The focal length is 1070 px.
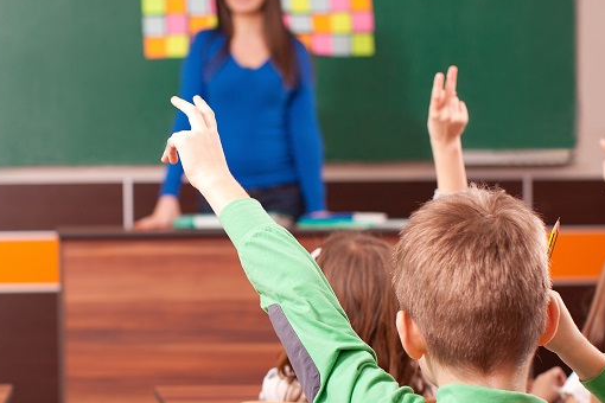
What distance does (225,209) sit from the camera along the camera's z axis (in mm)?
1210

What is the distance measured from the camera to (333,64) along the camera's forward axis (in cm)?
519

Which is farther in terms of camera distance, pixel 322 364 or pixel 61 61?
pixel 61 61

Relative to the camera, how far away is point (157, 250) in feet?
11.8

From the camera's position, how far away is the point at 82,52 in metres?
4.95

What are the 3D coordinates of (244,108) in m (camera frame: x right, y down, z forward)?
(-0.24, -0.38, 4.39)

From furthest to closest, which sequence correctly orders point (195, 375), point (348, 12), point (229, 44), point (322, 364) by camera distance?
point (348, 12)
point (229, 44)
point (195, 375)
point (322, 364)

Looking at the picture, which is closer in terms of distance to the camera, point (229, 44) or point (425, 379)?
point (425, 379)

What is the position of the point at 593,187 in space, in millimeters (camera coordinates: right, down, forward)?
(1410, -63, 5399)

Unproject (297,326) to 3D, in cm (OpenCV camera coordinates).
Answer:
(-1, 13, 116)

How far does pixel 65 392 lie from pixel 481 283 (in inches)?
105

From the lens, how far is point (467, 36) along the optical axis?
17.4ft

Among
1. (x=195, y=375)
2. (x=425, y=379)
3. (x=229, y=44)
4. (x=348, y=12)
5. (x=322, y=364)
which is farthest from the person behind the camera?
(x=348, y=12)

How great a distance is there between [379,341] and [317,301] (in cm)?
69

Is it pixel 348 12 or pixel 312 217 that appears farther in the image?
pixel 348 12

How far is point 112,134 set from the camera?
4.98 metres

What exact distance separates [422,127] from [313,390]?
4.15m

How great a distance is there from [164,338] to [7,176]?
1.70 m

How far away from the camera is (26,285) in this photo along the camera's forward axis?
16.2 feet

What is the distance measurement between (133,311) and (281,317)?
2474 mm

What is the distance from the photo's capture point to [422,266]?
3.86ft

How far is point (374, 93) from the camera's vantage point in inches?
205

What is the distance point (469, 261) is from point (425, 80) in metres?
4.16
